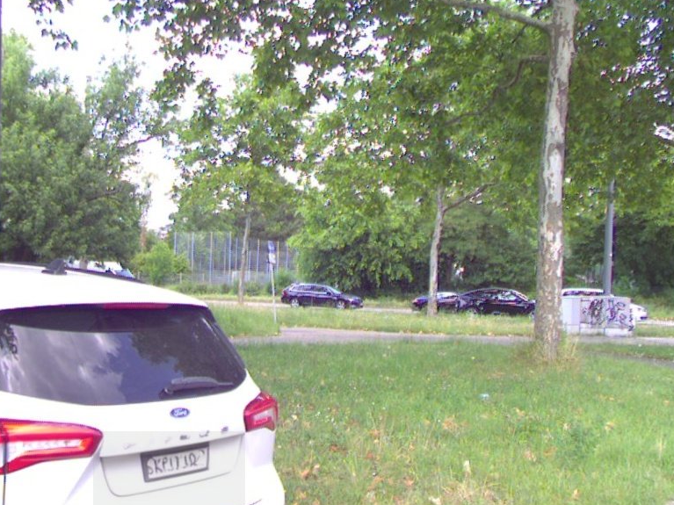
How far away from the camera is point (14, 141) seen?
24.5 metres

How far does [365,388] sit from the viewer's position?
32.9 feet

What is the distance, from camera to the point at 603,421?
8.47 metres

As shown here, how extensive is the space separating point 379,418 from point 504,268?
57706 millimetres

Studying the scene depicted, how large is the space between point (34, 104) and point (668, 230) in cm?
5399

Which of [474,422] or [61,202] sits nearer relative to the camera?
[474,422]

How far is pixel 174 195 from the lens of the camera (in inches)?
1796

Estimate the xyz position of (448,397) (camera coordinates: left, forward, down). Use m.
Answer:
(-1.14, 9.48, 1.48)

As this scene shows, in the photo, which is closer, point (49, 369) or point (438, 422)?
point (49, 369)

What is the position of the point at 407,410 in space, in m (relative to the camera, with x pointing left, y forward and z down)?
(-0.65, 8.55, 1.47)

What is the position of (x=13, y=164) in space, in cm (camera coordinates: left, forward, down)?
(947, 2458, -251)

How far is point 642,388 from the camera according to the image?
11.2 metres

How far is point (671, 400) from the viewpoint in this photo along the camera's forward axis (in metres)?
10.5

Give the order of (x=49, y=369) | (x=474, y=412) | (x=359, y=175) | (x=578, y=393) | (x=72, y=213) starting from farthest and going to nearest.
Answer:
(x=359, y=175), (x=72, y=213), (x=578, y=393), (x=474, y=412), (x=49, y=369)

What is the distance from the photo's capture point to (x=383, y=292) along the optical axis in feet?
224

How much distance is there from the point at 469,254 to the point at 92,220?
4543cm

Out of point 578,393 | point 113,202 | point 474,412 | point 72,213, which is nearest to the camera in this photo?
point 474,412

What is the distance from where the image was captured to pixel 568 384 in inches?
445

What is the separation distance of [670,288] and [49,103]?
180ft

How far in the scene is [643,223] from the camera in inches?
2858

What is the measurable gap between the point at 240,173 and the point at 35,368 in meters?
37.6

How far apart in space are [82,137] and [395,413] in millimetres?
21619

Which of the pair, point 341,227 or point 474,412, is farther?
point 341,227
